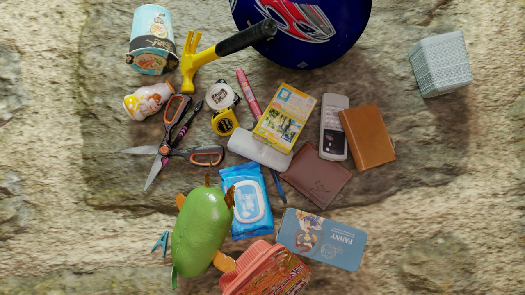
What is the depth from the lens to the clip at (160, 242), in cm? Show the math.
Opposite edges: (167, 231), (150, 253)
Real size parallel to the image plane ≈ 5.8 cm
Size in the image = √((167 - 150)² + (253 - 231)²) = 28 px
Focal length ≈ 380 px
Distance = focal length × real size / size in the image = 380 × 5.8 / 28 = 78.7 cm
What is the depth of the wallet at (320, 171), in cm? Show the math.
Opposite edges: (293, 157), (338, 192)
Real size parallel to the image plane ≈ 12.1 cm
Size in the image = √((338 - 293)² + (192 - 157)²) = 57 px
Distance = focal length × real size / size in the image = 380 × 12.1 / 57 = 80.7 cm
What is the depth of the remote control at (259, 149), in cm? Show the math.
Opposite edges: (230, 136), (290, 162)
Real size parallel to the image plane ≈ 13.7 cm
Size in the image = √((290 - 230)² + (162 - 136)²) = 65 px
Distance = focal length × real size / size in the image = 380 × 13.7 / 65 = 80.1 cm
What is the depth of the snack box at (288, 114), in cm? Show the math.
Opposite edges: (299, 90), (269, 145)
Real size parallel to the image plane ≈ 13.3 cm
Size in the image = √((299 - 269)² + (145 - 90)²) = 63 px
Distance = focal length × real size / size in the image = 380 × 13.3 / 63 = 80.2 cm
